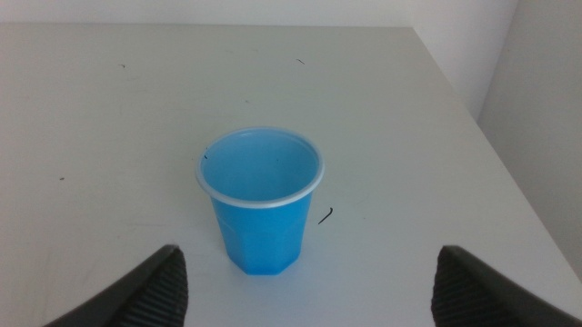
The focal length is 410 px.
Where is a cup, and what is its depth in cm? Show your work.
Location: (259, 172)
Edge pixels: (233, 260), (273, 127)
Apparent size = sqrt((273 - 233)^2 + (260 - 127)^2) = 139 px
Physical size: about 9.0 cm
Distance from the camera = focal length * physical size / apparent size = 410 * 9.0 / 139 = 26.5 cm
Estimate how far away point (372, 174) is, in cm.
35.0
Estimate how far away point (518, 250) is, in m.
0.290
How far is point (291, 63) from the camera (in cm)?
51.0
